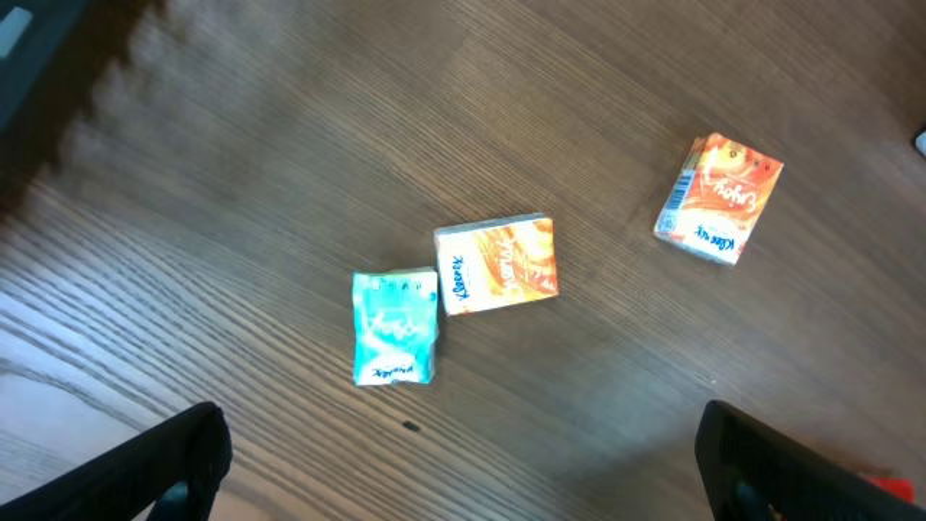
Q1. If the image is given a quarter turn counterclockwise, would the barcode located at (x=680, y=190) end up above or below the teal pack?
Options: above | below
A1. above

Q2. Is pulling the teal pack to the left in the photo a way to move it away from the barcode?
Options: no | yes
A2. yes

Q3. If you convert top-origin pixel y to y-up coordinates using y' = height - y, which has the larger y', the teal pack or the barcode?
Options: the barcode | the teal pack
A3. the barcode

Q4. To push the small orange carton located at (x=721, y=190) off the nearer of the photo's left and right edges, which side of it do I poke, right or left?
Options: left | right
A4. left

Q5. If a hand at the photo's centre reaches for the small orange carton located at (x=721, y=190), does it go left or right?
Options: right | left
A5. right

